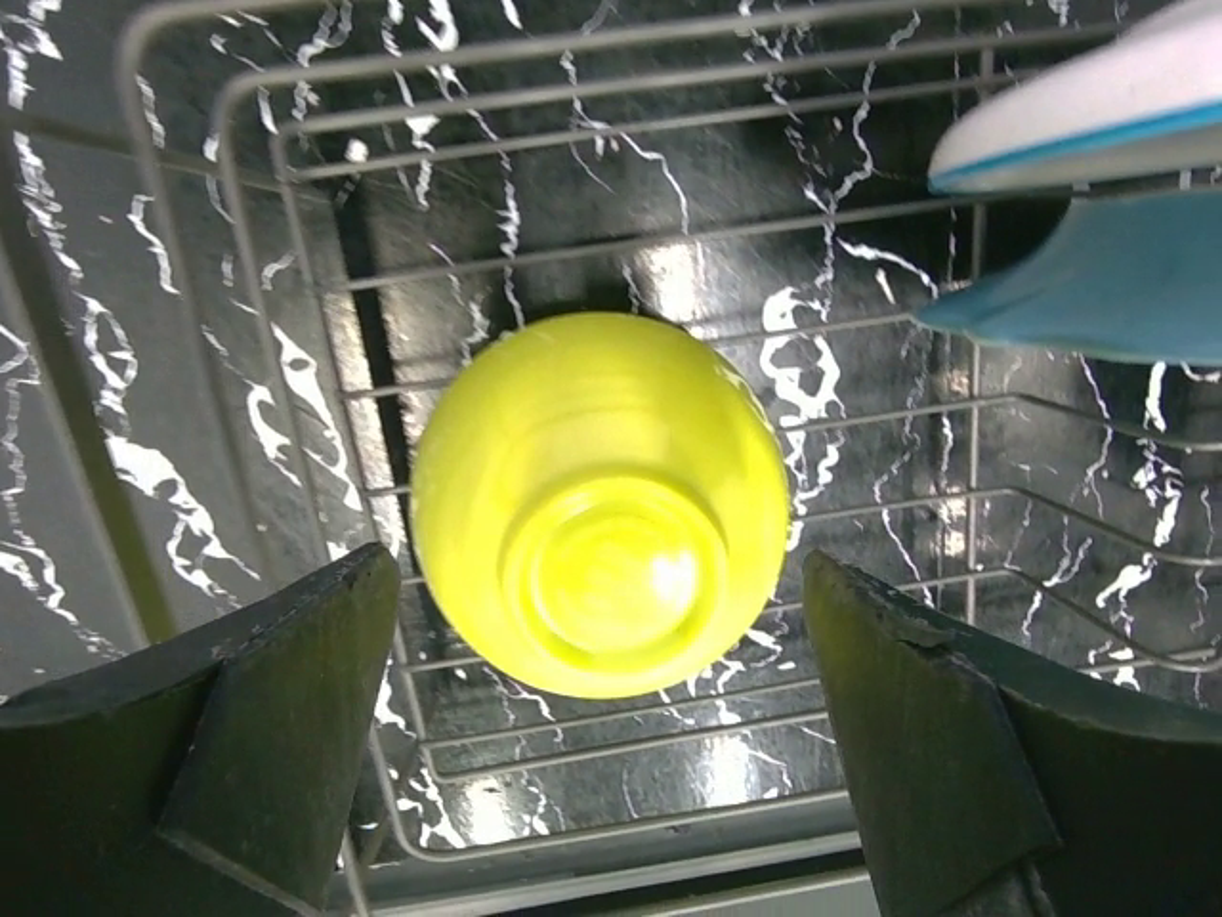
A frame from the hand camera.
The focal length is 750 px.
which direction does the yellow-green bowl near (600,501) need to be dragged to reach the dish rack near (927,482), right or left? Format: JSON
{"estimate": "right"}
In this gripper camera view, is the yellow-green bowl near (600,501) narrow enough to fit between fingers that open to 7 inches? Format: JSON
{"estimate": true}
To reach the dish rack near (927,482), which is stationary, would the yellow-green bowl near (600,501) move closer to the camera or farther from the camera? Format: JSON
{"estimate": "farther"}
